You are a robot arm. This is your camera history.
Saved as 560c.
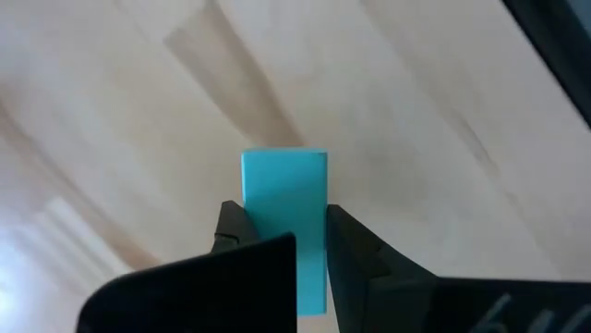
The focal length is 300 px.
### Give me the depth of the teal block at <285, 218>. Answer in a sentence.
In this image, the depth of the teal block at <285, 218> is roughly 101 mm.

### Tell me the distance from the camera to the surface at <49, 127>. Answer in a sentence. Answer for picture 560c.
The distance between the lens and the surface at <49, 127> is 147 mm.

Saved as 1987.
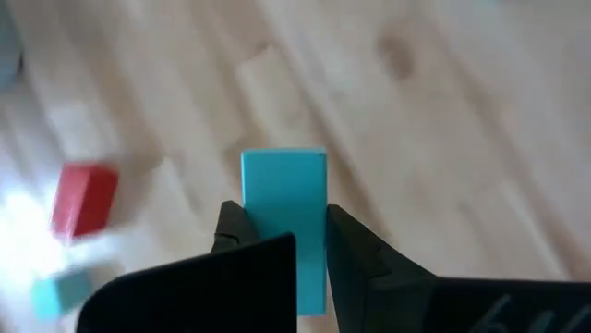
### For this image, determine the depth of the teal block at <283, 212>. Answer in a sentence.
The teal block at <283, 212> appears at a camera distance of 100 mm.

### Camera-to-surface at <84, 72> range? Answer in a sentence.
From the lens, the surface at <84, 72> is about 263 mm away.

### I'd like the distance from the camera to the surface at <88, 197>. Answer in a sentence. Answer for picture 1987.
The surface at <88, 197> appears at a camera distance of 240 mm.

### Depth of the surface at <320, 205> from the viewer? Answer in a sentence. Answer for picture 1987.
The range from the camera to the surface at <320, 205> is 100 mm.

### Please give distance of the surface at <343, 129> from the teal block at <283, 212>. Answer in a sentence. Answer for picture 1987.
The actual distance between the surface at <343, 129> and the teal block at <283, 212> is close to 128 mm.

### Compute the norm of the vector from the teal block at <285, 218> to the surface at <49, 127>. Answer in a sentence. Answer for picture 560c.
The real-world distance between the teal block at <285, 218> and the surface at <49, 127> is approximately 134 mm.

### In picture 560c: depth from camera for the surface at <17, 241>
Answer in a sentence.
The depth at the surface at <17, 241> is 156 mm.

